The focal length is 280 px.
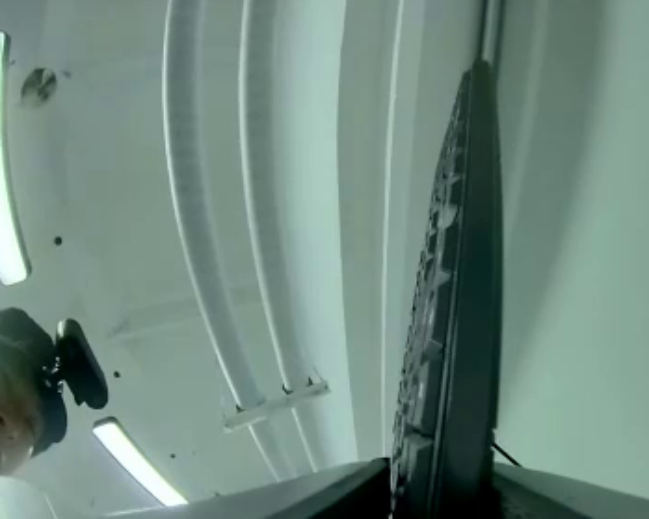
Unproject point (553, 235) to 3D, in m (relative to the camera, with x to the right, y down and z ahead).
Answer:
(0.509, -0.081, 0.514)

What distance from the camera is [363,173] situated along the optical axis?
81.6 centimetres

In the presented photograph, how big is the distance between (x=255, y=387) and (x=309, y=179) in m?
0.733

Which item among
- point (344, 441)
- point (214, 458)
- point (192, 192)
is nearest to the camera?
point (192, 192)

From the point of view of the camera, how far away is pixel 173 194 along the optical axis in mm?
733

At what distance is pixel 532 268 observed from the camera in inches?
22.65

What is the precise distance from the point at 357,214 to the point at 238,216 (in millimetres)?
1159

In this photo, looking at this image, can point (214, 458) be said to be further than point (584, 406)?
Yes

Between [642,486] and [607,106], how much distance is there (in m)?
0.910

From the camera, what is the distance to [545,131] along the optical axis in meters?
0.499

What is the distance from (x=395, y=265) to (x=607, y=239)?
537 millimetres

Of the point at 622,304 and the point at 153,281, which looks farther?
the point at 153,281

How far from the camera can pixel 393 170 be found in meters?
0.713

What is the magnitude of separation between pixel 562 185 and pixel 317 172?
2.139 ft

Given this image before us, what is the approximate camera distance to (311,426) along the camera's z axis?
1.204 meters

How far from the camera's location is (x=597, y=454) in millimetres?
383

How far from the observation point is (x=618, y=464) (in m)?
0.324

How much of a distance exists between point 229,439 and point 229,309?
227.2cm

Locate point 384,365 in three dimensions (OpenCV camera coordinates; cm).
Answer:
(20.0, 37.4, 93.9)

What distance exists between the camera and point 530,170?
55.1 centimetres

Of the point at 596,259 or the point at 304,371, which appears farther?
the point at 304,371

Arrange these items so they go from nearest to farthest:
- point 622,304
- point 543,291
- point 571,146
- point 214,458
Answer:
point 622,304
point 571,146
point 543,291
point 214,458

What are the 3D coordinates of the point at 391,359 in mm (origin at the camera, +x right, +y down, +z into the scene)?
(224, 350, 926)
